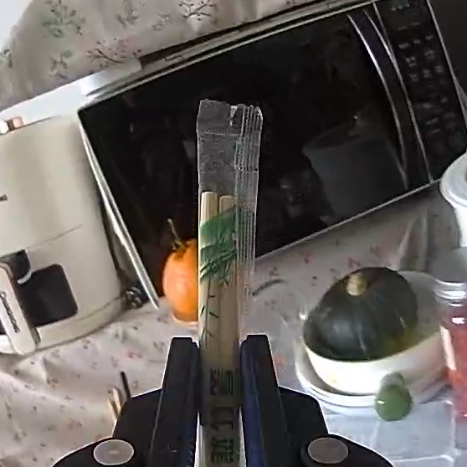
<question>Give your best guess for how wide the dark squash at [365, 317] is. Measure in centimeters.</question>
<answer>Approx. 10.2 centimetres</answer>
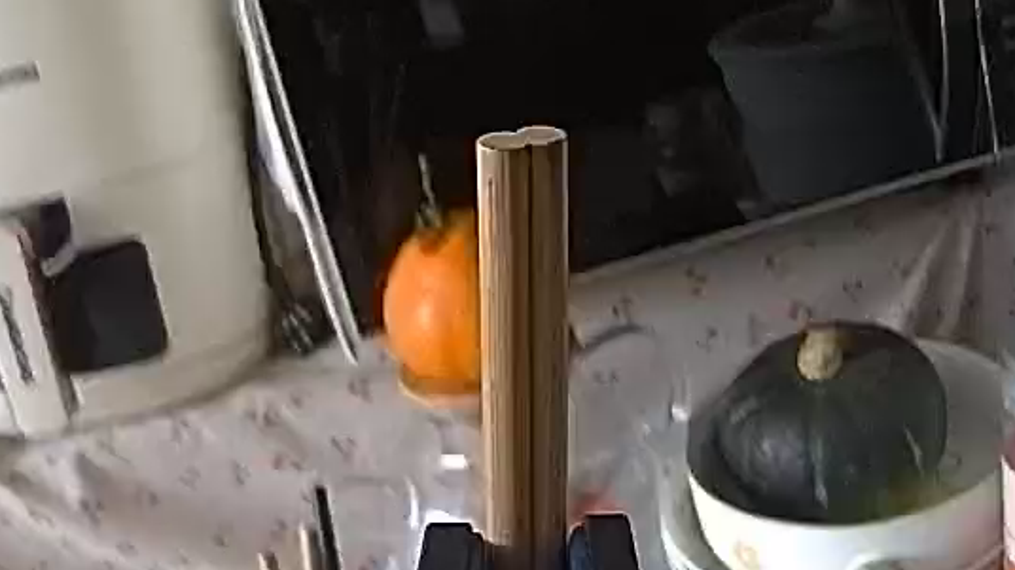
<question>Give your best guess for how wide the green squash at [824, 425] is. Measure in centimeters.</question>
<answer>Approx. 10.8 centimetres</answer>
